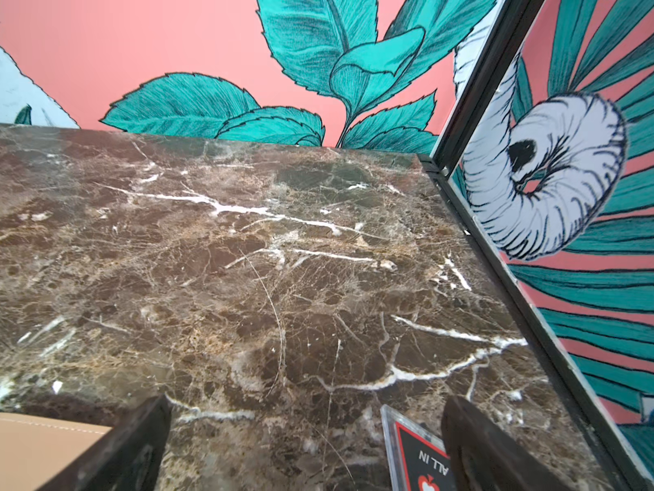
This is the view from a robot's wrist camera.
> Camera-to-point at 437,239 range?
31.6 centimetres.
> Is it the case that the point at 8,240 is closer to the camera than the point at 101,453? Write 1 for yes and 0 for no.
0
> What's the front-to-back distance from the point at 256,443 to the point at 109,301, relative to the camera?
4.1 centimetres.
